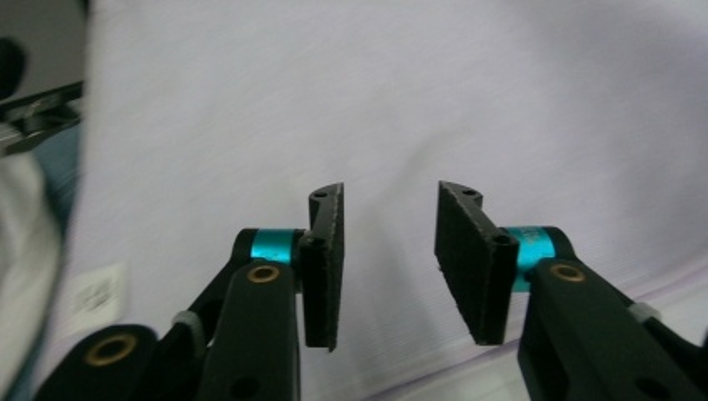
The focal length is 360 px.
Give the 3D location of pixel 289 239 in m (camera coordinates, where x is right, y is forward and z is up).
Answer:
(-0.014, 0.082, -0.009)

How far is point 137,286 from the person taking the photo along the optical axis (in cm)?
16.1

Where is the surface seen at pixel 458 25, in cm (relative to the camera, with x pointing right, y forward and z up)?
(7.1, 24.3, 11.7)

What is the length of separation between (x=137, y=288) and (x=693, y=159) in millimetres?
260

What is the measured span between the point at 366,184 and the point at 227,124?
95 millimetres

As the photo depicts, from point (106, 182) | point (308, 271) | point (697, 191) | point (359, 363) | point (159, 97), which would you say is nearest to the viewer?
point (308, 271)

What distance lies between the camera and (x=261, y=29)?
10.58 inches

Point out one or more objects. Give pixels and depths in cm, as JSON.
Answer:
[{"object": "lilac cloth", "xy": [418, 107], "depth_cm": 20.3}]

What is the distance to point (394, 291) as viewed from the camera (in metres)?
0.147

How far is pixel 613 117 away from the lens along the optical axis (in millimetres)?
185

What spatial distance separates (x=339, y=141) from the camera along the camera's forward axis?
0.196m

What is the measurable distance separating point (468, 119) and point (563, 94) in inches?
2.18

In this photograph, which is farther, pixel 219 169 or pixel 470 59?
pixel 470 59

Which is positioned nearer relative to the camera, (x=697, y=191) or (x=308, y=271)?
(x=308, y=271)

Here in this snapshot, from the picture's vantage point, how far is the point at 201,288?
157 mm

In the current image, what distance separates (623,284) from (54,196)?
40.1cm

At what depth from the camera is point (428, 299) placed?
143 mm

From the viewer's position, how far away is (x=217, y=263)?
0.163 m
